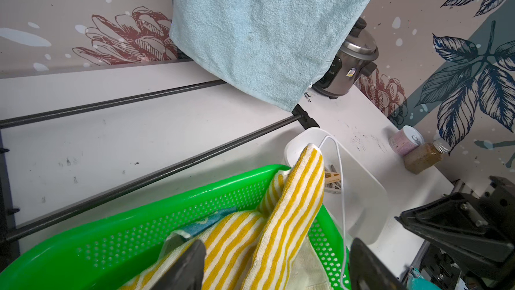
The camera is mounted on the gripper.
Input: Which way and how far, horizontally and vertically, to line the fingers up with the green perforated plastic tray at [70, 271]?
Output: You'd go 23 cm left and 14 cm down.
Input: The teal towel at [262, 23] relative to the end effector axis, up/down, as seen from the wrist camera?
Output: Shift 10 cm up to line up.
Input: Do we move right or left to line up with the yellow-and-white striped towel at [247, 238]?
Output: The answer is left.
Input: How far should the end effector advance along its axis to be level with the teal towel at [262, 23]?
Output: 35 cm from the fingertips.
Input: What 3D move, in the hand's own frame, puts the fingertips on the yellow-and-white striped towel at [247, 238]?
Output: It's 4 cm left, 17 cm down and 13 cm forward.
